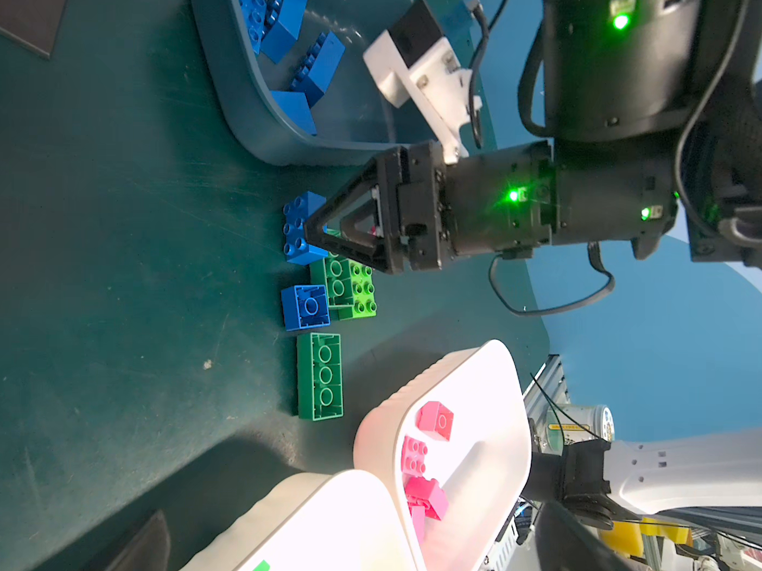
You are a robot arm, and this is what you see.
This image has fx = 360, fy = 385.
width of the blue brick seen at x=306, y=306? Roughly 0.037m
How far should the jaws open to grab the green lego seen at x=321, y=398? Roughly 0.037m
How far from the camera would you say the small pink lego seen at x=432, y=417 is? Roughly 0.388m
